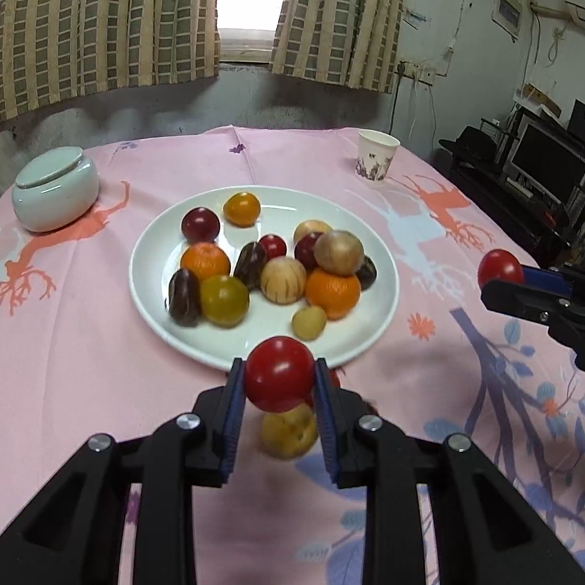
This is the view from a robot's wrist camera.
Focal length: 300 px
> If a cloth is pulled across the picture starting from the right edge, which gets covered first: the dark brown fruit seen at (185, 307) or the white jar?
the dark brown fruit
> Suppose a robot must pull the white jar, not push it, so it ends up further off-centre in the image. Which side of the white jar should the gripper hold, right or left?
left
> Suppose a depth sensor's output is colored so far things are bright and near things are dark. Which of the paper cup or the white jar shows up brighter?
the paper cup
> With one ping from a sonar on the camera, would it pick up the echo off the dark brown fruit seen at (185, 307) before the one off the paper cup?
yes
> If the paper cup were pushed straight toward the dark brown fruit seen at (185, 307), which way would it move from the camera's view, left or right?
left
